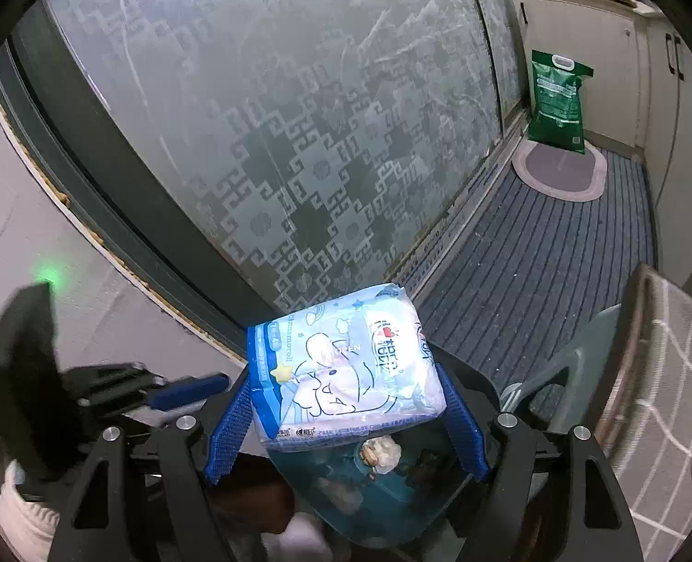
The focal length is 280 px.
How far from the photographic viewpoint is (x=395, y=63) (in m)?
0.358

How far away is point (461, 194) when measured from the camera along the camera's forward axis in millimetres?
665

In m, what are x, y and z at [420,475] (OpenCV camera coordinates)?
(0.135, 0.351, 0.409)

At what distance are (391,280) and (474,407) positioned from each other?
1.620 feet

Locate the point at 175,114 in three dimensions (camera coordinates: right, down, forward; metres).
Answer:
(-0.165, -0.164, 0.201)

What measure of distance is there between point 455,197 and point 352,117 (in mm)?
407

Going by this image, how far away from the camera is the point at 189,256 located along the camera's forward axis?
266 mm

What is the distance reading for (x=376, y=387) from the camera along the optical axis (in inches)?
3.70

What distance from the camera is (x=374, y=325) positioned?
107 mm

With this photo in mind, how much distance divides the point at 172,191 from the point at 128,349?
0.164 meters

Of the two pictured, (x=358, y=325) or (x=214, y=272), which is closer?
(x=358, y=325)

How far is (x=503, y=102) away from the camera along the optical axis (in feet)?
2.599

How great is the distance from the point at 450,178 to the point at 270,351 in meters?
0.636

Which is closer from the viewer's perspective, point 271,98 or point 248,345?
point 248,345

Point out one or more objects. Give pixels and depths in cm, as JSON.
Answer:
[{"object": "soft pale-blue plastic tissue pack", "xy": [346, 370], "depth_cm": 9.9}, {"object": "open dark-teal plastic bin", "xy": [392, 499], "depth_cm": 40.6}]

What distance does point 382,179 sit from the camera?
442 millimetres

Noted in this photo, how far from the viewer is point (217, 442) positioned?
0.218 feet

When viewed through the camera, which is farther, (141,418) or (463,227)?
(463,227)
